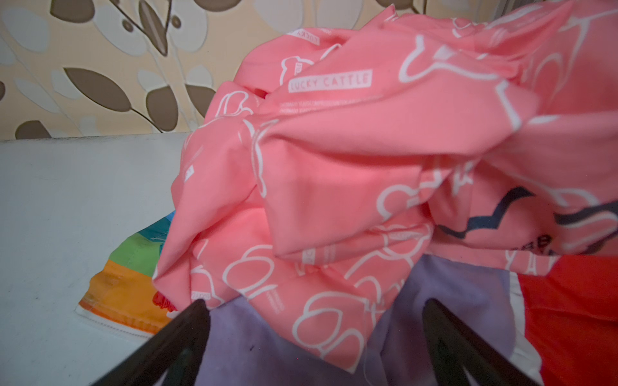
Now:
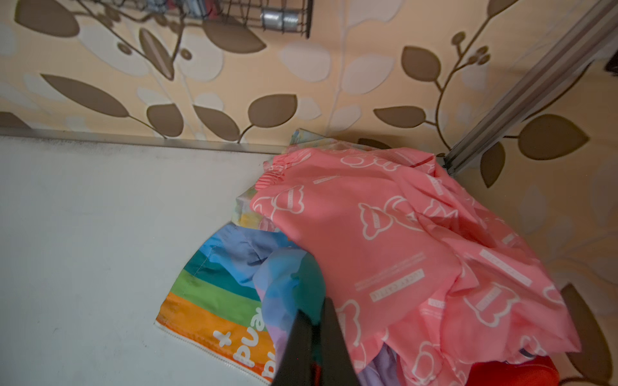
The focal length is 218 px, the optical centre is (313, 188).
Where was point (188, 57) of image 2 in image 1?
[178, 25]
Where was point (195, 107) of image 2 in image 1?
[187, 87]
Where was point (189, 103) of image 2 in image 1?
[181, 82]
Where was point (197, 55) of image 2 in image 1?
[185, 21]
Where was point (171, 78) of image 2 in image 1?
[165, 53]
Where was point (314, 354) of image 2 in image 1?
on the gripper
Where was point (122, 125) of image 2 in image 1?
[125, 123]
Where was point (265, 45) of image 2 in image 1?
out of view
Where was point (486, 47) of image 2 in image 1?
out of view
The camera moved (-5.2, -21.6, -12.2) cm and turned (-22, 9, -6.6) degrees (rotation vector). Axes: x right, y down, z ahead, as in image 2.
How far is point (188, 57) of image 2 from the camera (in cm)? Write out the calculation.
Match in image 1: (178, 25)
Lens distortion: small, but non-square pixels can throw off triangulation
Depth ≈ 33.1 cm
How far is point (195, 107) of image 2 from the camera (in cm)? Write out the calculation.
Match in image 1: (187, 87)
Lens distortion: small, but non-square pixels can throw off triangulation
Depth ≈ 40.7 cm
